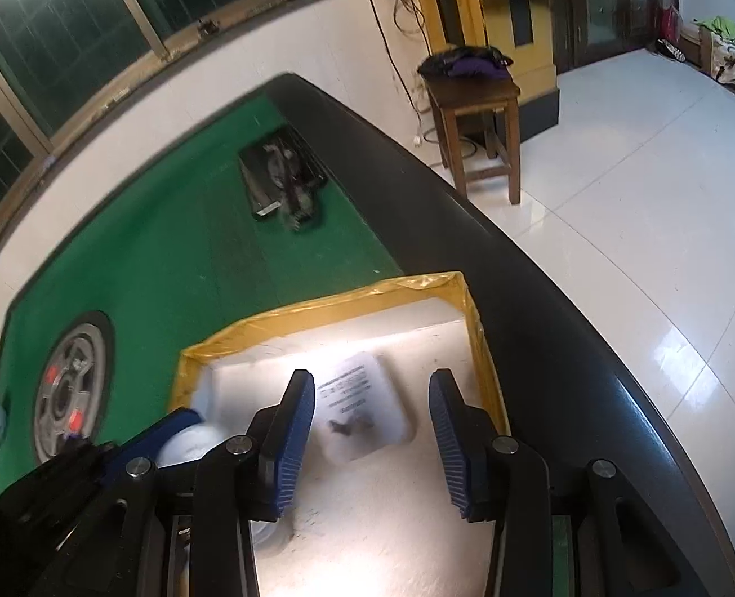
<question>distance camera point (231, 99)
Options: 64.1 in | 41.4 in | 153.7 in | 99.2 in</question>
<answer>41.4 in</answer>
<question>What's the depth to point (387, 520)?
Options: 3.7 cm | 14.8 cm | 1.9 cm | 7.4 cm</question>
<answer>14.8 cm</answer>
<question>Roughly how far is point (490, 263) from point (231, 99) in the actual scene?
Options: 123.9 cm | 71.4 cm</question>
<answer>123.9 cm</answer>
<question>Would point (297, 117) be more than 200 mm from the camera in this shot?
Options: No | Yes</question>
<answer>Yes</answer>
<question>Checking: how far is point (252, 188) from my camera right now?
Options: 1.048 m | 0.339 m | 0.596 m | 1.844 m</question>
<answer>0.339 m</answer>
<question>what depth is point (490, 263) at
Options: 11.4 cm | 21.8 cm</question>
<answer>21.8 cm</answer>
